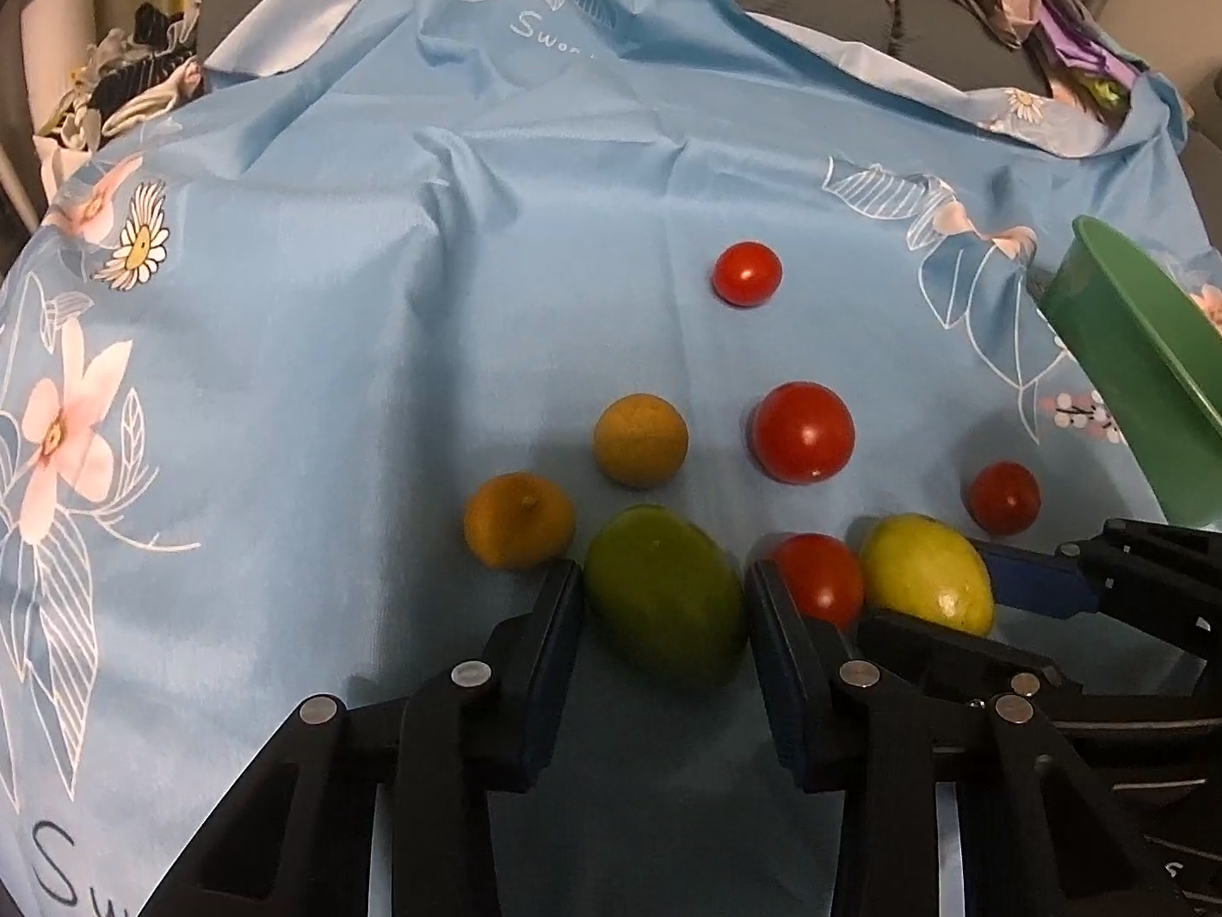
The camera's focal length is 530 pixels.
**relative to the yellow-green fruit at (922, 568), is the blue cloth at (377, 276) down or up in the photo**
Up.

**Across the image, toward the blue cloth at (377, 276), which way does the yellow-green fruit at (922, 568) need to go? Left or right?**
Left.

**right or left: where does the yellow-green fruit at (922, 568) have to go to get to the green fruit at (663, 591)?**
Left.

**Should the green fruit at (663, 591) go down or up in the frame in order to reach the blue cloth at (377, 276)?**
Up.

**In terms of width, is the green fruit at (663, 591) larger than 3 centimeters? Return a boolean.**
True

